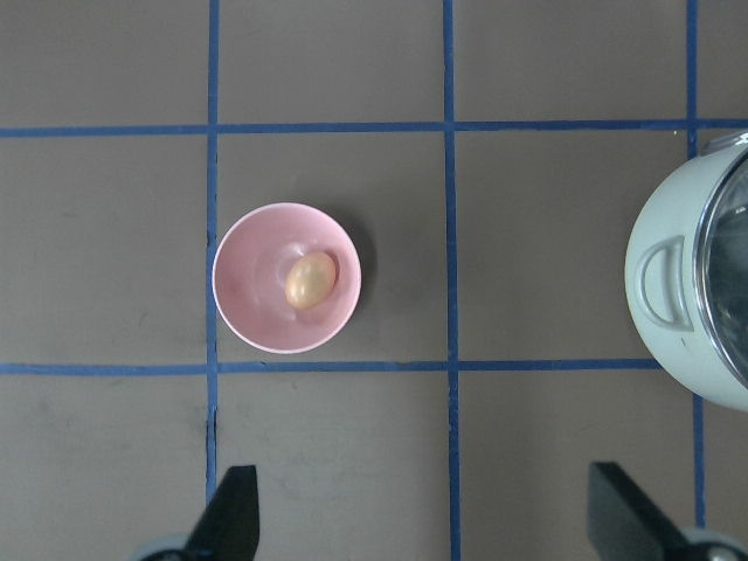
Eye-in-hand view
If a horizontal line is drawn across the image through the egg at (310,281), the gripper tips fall below it.
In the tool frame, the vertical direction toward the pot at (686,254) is up.
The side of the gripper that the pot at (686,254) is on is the right.
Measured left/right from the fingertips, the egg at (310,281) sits 7.1 centimeters to the left.
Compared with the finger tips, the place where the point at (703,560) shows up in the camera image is lower.
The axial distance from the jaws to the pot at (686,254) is 24.6 centimeters.
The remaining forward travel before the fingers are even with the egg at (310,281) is 31.8 centimeters.
